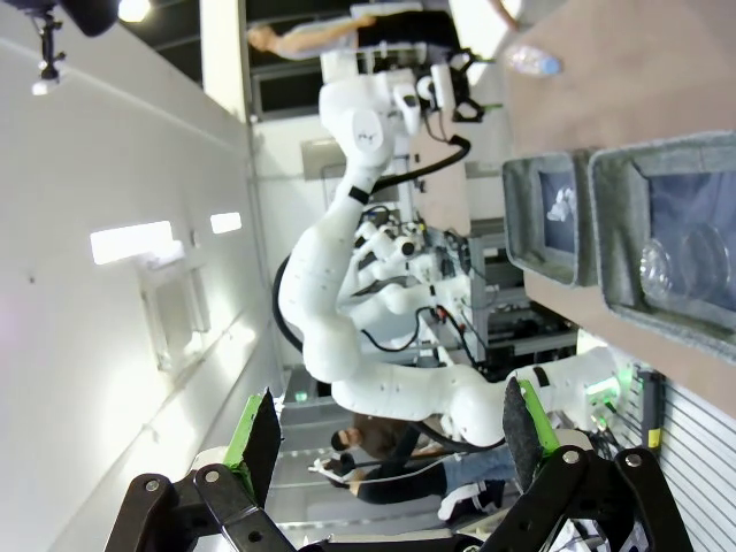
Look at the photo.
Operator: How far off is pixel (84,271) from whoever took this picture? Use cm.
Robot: 180.2cm
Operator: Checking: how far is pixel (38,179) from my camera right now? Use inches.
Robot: 57.5in
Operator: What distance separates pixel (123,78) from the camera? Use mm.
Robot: 2250mm
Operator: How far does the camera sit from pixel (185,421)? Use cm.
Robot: 265.8cm
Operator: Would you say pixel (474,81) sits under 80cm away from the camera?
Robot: no
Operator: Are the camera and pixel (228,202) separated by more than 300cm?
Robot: yes
